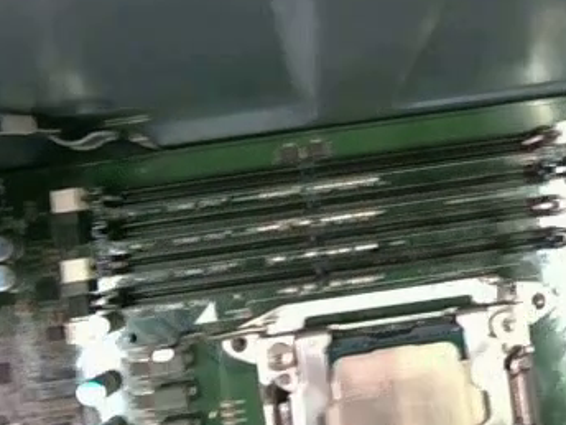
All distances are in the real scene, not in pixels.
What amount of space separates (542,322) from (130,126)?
0.138 meters

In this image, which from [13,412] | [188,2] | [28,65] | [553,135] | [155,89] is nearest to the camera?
[188,2]

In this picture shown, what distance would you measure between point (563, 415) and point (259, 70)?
0.143 metres

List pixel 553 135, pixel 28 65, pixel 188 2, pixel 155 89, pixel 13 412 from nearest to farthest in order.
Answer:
pixel 188 2
pixel 28 65
pixel 155 89
pixel 553 135
pixel 13 412

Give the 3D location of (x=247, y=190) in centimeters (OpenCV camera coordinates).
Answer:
(-1.1, -0.7, 20.4)

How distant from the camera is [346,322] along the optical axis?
7.86 inches

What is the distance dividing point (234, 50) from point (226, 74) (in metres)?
0.018

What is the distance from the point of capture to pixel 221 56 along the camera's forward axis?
132 millimetres

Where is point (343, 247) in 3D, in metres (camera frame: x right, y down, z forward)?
(0.019, 0.011, 0.202)

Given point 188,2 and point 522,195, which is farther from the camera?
point 522,195

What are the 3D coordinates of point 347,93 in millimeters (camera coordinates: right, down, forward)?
(17, -31, 172)

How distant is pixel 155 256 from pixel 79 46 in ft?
0.317

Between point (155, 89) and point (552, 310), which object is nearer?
point (155, 89)

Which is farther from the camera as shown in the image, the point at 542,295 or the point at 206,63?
the point at 542,295

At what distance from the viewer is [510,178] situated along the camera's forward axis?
19.8 centimetres

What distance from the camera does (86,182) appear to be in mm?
208

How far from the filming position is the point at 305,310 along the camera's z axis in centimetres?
20.1

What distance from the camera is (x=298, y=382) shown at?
0.198 meters

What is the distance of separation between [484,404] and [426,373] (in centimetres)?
2.0

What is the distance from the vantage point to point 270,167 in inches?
8.03

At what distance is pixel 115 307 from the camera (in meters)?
0.201

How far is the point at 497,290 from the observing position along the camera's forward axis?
196 mm
